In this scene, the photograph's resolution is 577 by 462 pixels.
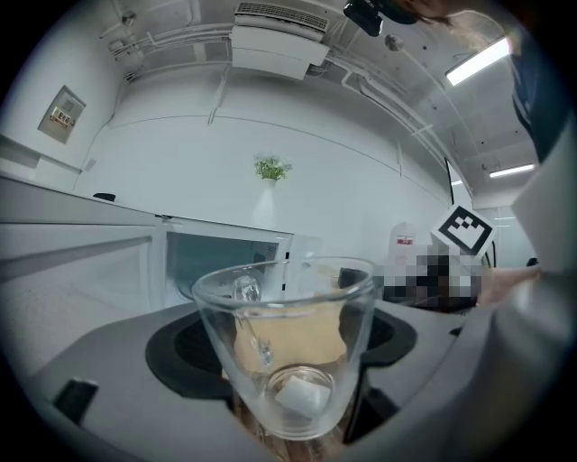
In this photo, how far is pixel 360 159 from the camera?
1.51m

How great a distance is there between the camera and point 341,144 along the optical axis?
57.14 inches

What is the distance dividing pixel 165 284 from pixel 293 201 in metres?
1.15

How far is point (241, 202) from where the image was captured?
115.8cm

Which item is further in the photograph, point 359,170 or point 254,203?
point 359,170

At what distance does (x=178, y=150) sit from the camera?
102.3cm

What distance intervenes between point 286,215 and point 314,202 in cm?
31.7

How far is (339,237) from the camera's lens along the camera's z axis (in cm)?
137.1

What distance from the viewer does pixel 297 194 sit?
1285 mm

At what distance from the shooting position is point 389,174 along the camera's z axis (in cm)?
163.2

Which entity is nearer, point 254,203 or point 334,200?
point 254,203

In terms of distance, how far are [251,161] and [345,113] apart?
1.62m

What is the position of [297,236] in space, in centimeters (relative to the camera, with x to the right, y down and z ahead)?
(2.7, 1.8, 40.1)

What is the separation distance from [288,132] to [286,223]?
1014 millimetres

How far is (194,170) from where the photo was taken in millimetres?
1063

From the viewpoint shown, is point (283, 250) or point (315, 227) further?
point (315, 227)

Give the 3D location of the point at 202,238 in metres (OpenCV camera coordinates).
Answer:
(-0.340, 0.032, 0.489)

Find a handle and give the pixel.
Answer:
[246,290]
